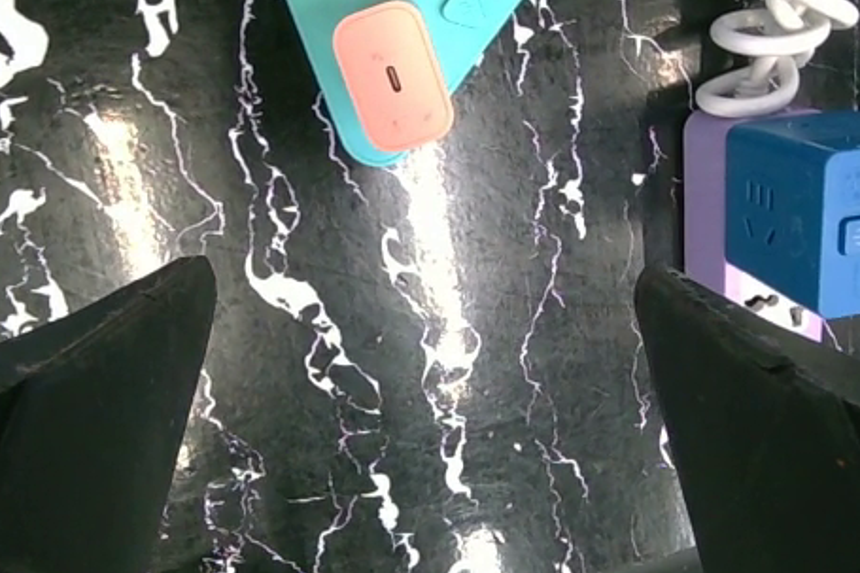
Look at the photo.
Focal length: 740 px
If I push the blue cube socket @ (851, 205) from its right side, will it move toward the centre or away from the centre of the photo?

Toward the centre

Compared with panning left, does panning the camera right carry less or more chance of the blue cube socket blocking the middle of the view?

More

